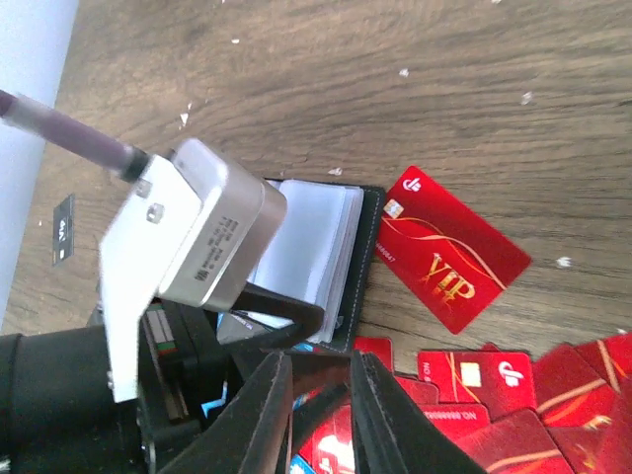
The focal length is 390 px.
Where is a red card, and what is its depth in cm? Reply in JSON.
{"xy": [448, 256], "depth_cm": 20.7}
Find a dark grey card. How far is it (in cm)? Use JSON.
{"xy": [64, 211], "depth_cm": 49.8}
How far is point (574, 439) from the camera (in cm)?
16.1
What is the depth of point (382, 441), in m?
0.064
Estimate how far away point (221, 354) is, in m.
0.129
